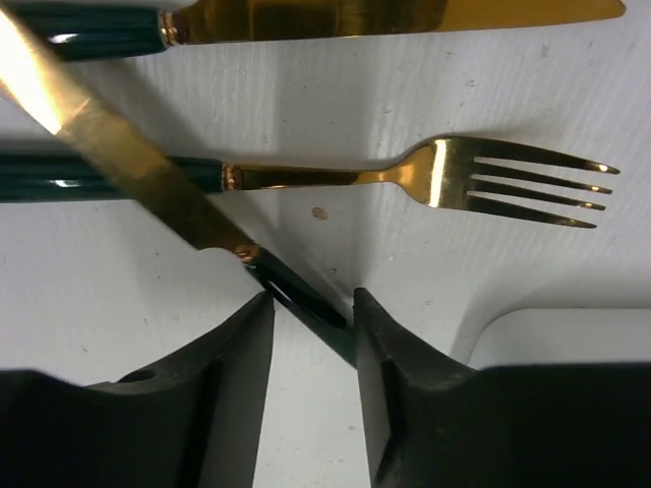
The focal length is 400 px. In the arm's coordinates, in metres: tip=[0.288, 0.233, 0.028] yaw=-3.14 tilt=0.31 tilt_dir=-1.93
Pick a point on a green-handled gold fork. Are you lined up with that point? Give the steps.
Green-handled gold fork: at (437, 175)
Going straight down, the gripper lands at: (313, 298)
Error right in the picture ≈ 0.039 m
Error up in the picture ≈ 0.048 m
Picture right, in the arm's axes = (cos(yaw), sin(yaw)) = (cos(-3.14), sin(-3.14)) = (-1.000, -0.002)
Picture up, in the arm's axes = (-sin(yaw), cos(yaw)) = (0.002, -1.000)
Move = error right · picture right + error up · picture up = 0.039 · (-1.000, -0.002) + 0.048 · (0.002, -1.000) = (-0.039, -0.048) m
Goal = tip + move = (0.288, 0.233) + (-0.039, -0.048) = (0.249, 0.185) m
Distance to move = √((-0.039)² + (-0.048)²) = 0.062 m
Lined up (within 0.02 m)? 0.062 ≥ 0.02, so no
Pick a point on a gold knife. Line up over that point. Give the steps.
Gold knife: at (122, 168)
Going straight down, the gripper lands at: (313, 298)
Error right in the picture ≈ -0.051 m
Error up in the picture ≈ 0.056 m
Picture right, in the arm's axes = (cos(yaw), sin(yaw)) = (cos(-3.14), sin(-3.14)) = (-1.000, -0.002)
Picture up, in the arm's axes = (-sin(yaw), cos(yaw)) = (0.002, -1.000)
Move = error right · picture right + error up · picture up = -0.051 · (-1.000, -0.002) + 0.056 · (0.002, -1.000) = (0.051, -0.056) m
Goal = tip + move = (0.288, 0.233) + (0.051, -0.056) = (0.339, 0.177) m
Distance to move = √(0.051² + (-0.056)²) = 0.076 m
Lined up before the move (within 0.02 m)? 0.076 ≥ 0.02, so no
